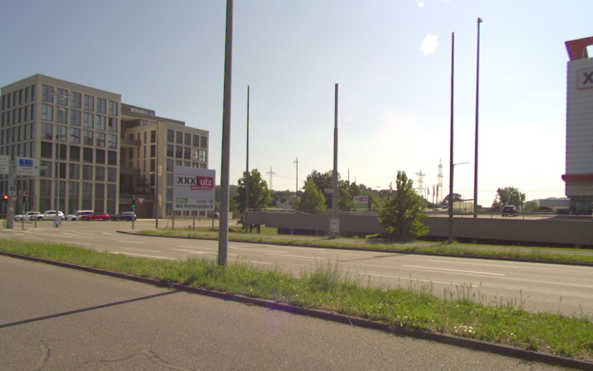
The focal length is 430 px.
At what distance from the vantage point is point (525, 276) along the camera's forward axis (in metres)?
11.3

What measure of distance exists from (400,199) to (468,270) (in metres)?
14.1

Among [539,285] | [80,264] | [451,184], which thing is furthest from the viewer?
[451,184]

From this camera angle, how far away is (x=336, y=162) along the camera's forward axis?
27487mm

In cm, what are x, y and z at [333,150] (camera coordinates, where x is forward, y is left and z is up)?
(2748, -236, 217)

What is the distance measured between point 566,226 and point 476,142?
23.7ft

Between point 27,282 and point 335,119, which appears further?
point 335,119

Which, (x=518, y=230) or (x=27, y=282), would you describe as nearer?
(x=27, y=282)

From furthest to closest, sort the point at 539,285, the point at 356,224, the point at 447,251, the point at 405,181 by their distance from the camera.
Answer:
the point at 356,224, the point at 405,181, the point at 447,251, the point at 539,285

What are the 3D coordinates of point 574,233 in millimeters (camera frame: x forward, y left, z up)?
(24376, -15787, -2657)

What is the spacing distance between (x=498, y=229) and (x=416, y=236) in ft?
19.0

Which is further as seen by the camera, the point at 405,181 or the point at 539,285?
the point at 405,181

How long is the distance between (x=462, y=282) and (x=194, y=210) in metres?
35.4

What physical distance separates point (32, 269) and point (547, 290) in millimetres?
11899

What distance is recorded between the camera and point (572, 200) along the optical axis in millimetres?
69103

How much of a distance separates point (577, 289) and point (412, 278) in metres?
3.31

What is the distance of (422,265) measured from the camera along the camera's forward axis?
13707mm

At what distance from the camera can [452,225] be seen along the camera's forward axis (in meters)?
23.1

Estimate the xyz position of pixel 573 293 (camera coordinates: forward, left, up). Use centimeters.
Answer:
(844, -548, -208)

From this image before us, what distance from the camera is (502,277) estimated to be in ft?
34.7

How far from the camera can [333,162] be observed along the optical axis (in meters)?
27.5

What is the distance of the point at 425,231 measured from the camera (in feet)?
83.0

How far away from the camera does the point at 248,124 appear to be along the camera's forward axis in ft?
110
